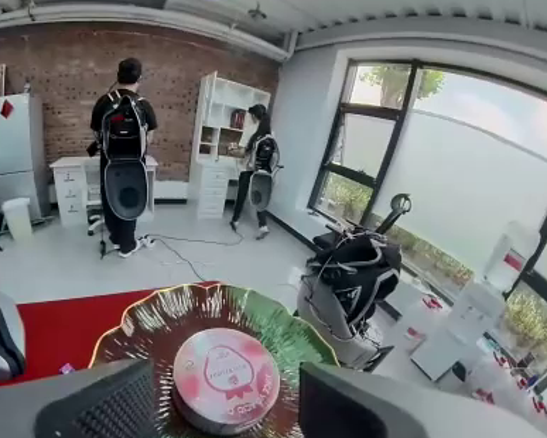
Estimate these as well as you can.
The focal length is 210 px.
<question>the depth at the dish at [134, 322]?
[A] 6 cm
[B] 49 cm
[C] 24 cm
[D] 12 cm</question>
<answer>D</answer>
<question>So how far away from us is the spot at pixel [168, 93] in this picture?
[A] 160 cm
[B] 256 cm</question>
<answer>B</answer>
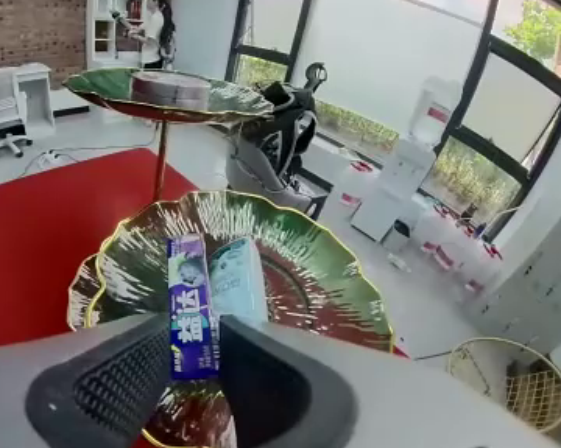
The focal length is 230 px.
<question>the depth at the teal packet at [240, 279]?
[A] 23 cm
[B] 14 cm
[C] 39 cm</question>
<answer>B</answer>
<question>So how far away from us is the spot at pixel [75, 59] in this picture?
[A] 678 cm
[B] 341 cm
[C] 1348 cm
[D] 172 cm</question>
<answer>D</answer>
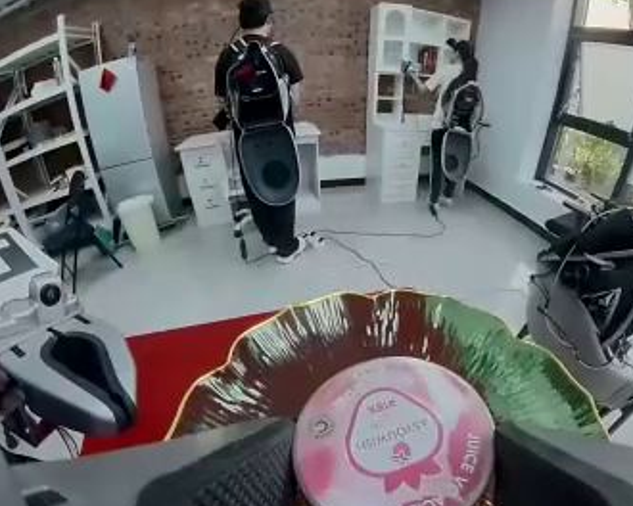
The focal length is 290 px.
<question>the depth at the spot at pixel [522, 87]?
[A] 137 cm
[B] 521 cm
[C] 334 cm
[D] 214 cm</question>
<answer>D</answer>
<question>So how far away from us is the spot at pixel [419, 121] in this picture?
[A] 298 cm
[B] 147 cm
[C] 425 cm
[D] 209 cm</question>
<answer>A</answer>
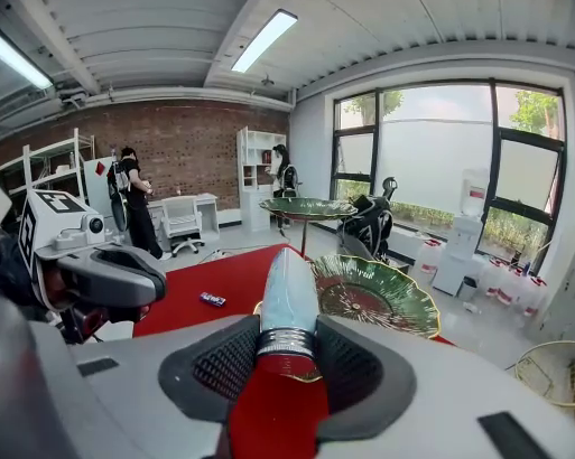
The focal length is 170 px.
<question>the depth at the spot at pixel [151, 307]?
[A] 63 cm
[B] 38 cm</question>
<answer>B</answer>
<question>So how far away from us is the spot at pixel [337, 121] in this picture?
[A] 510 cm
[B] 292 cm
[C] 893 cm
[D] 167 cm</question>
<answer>B</answer>
